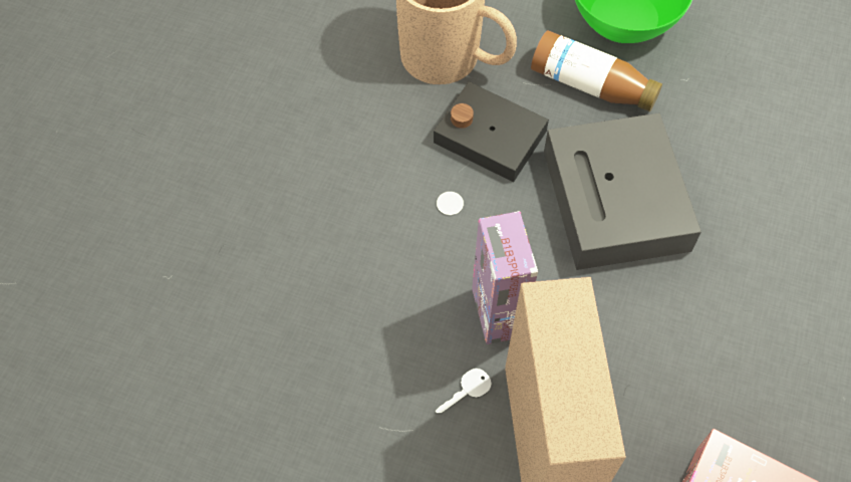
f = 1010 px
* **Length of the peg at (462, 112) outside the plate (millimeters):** 11 millimetres
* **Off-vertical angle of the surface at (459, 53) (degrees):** 2°
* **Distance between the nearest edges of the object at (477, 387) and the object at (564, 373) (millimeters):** 14 millimetres
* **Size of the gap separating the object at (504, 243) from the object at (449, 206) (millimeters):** 79 millimetres
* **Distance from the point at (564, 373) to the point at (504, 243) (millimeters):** 134 millimetres
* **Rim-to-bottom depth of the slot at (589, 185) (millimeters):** 6 millimetres
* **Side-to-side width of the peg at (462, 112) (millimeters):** 22 millimetres
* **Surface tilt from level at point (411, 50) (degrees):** 88°
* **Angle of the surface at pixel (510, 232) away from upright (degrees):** 90°
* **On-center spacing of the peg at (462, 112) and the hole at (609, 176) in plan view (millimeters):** 155 millimetres
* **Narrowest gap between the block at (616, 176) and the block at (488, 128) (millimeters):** 9 millimetres
